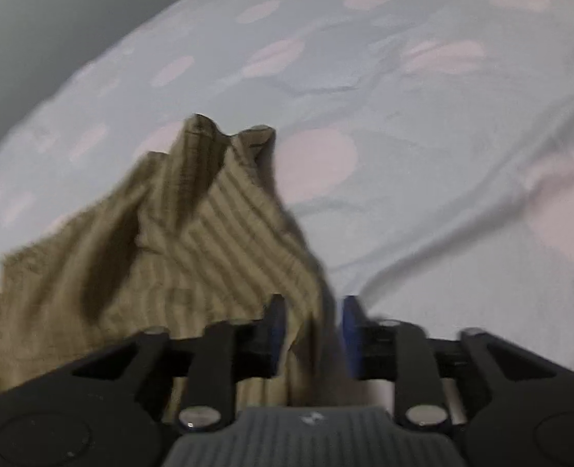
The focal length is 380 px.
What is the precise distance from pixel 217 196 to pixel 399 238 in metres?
0.122

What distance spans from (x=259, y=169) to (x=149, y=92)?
27.7 centimetres

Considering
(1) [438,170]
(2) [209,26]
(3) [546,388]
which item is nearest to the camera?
(3) [546,388]

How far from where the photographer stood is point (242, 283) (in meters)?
0.217

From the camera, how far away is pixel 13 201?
1.521 ft

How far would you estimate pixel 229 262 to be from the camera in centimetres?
22.9

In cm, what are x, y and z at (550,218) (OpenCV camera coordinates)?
(13.4, -0.6, 16.4)

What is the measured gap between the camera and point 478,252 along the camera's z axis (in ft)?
0.566

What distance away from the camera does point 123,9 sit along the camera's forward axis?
1340 mm

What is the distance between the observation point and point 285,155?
27.0 cm

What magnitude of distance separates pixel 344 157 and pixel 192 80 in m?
0.260

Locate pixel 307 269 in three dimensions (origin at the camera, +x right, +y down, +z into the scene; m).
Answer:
(0.010, 0.019, 0.201)

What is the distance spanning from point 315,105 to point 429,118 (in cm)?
9.4

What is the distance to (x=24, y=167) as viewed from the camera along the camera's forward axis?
53.3 centimetres

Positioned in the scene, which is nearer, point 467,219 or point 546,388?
point 546,388

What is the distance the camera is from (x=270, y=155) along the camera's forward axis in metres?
0.277

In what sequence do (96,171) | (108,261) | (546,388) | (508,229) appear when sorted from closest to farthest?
1. (546,388)
2. (508,229)
3. (108,261)
4. (96,171)

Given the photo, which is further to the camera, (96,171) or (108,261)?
(96,171)

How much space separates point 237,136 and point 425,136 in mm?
130

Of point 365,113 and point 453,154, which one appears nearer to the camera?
point 453,154

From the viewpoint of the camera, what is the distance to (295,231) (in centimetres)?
22.6

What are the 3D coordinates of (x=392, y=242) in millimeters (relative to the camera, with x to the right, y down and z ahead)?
(55, 5, 195)

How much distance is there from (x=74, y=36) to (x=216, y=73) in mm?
1390
